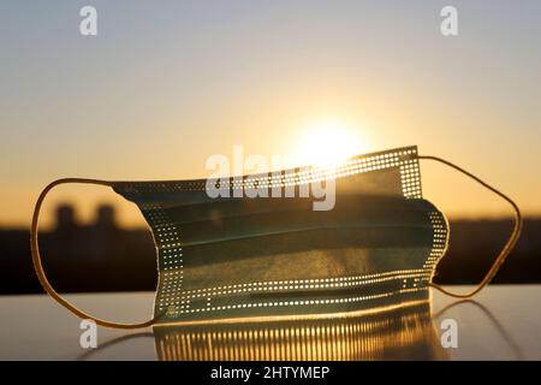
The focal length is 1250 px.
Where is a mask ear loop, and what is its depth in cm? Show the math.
Position in the image: (41, 267)
Edge pixels: (40, 194), (101, 325)
Size in the image = sqrt((101 - 40)^2 + (325 - 194)^2) = 145 px
Real size ≈ 8.3 cm
Distance from the camera = focal length * real size / size in the image = 1250 * 8.3 / 145 = 71.6 cm
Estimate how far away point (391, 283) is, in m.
0.75
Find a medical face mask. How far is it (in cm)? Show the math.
Position in the image: (291, 241)
Edge pixels: (35, 259), (518, 226)
Size in the image = sqrt((518 - 35)^2 + (259 - 226)^2) = 484 px
Real size ≈ 28.1 cm
Distance from the camera = focal length * real size / size in the image = 1250 * 28.1 / 484 = 72.6 cm
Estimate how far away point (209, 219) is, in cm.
71.7
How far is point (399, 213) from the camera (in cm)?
75.5
